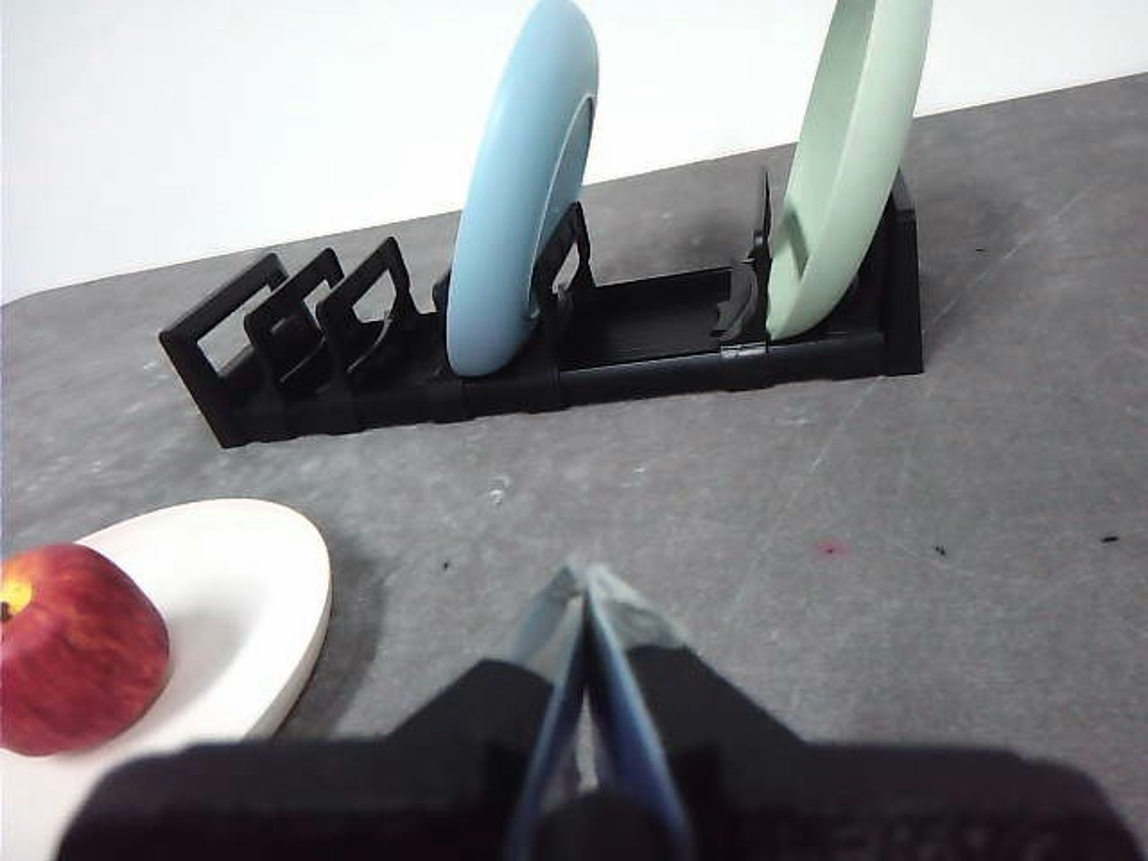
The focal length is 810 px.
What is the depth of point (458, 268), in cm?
35.7
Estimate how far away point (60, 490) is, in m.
0.50
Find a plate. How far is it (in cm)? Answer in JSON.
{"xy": [243, 594], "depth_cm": 35.9}
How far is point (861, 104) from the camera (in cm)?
30.8
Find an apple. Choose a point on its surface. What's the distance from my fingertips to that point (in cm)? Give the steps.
Where the fingertips would meet: pixel (587, 584), depth ≈ 13.4 cm
Apple: pixel (72, 652), depth ≈ 27.7 cm
Ahead = object depth − fingertip depth = 27.7 − 13.4 = 14.3 cm
Right of the fingertips ≈ -17.6 cm
Down from the fingertips ≈ 5.1 cm
Total distance = √(ahead² + right² + down²) = √(14.3² + (-17.6)² + 5.1²) = 23.2 cm
